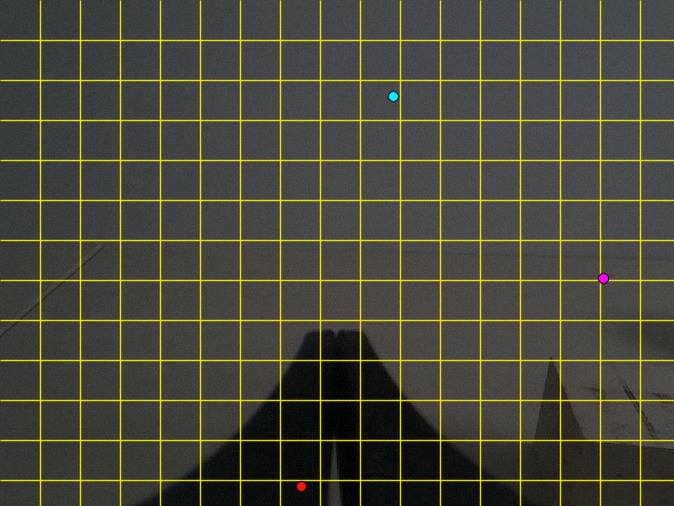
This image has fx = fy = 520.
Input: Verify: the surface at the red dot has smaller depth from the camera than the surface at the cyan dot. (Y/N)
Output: Y
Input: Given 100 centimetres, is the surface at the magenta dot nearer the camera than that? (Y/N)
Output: Y
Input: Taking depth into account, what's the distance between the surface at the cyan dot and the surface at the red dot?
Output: 59.5 centimetres
